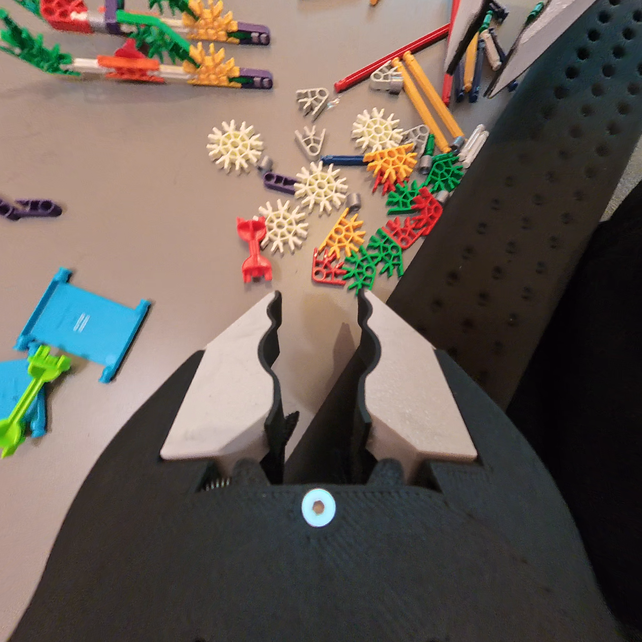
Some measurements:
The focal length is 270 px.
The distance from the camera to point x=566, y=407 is 17.3 centimetres.
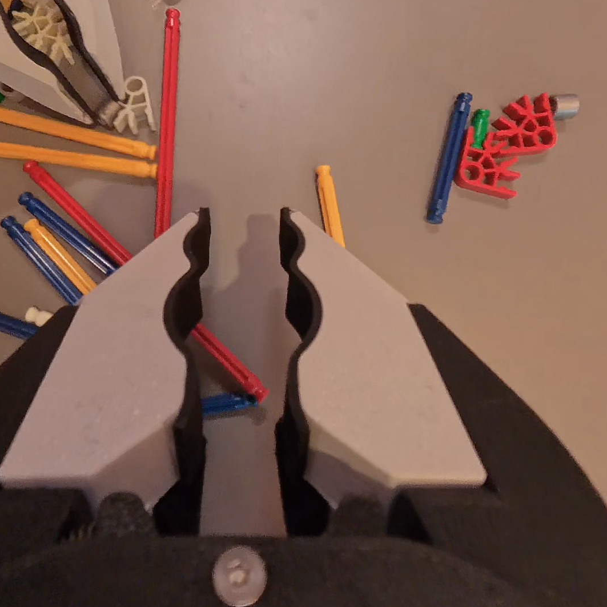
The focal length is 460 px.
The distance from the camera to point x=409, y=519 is 6.7 centimetres.
